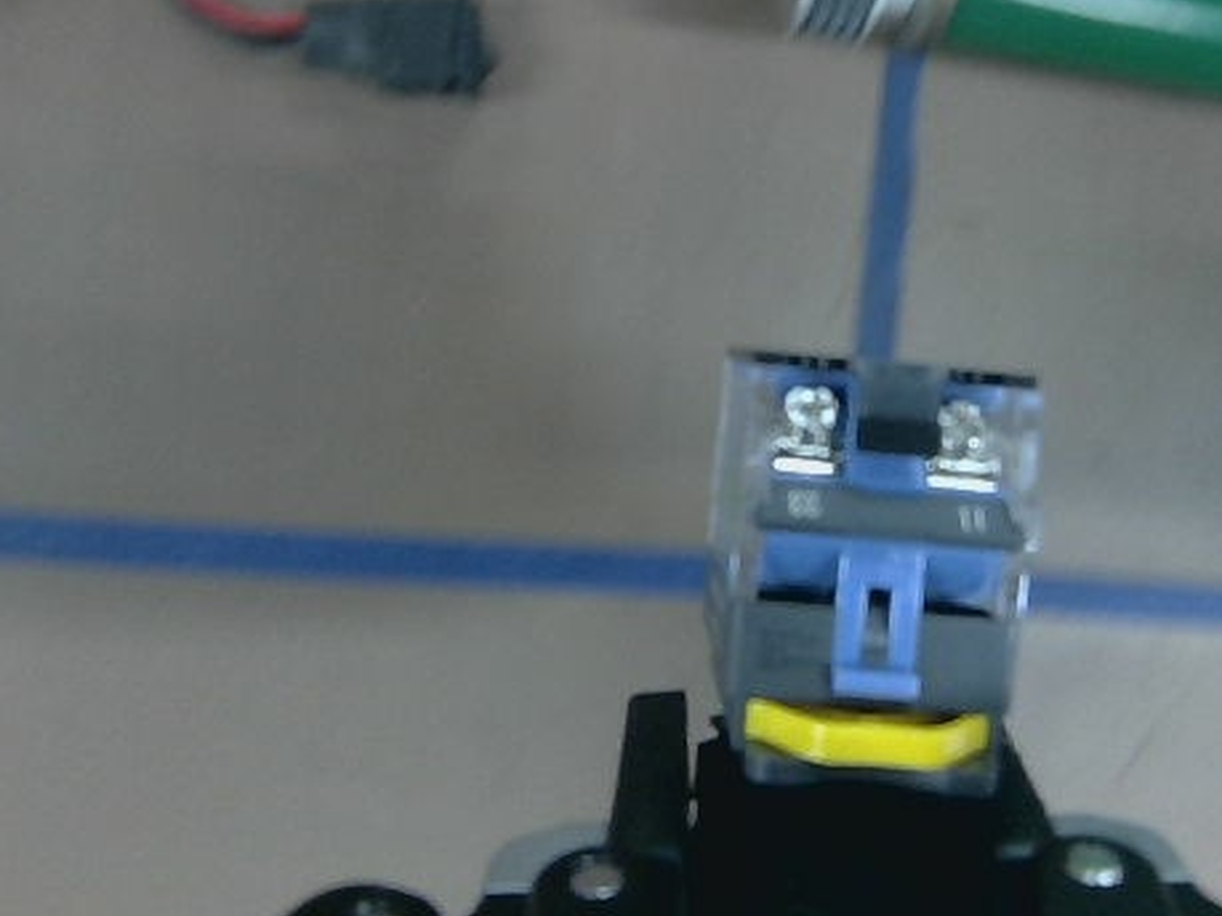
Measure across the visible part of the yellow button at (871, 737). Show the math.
Actual size: about 2.4 cm
Endpoints: (747, 729), (986, 746)
Apparent size = sqrt((986 - 747)^2 + (746 - 729)^2) = 240 px
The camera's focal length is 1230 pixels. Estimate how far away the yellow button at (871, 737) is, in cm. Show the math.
Distance = focal length * actual size / apparent size = 1230 * 2.4 / 240 = 12.3 cm
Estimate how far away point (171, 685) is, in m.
0.261
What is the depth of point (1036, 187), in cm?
28.9
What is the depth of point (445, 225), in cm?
26.9
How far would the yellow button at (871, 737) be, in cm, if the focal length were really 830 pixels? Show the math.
Distance = focal length * actual size / apparent size = 830 * 2.4 / 240 = 8.3 cm
